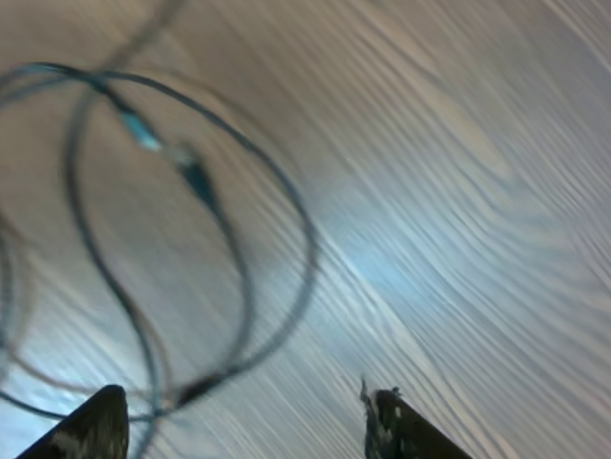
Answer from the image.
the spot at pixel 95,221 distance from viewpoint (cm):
32.5
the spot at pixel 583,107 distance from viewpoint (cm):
34.9
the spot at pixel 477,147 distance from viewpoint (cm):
34.4
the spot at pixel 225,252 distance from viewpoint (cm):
33.5
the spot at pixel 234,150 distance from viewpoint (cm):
33.0
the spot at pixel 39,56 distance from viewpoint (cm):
31.4
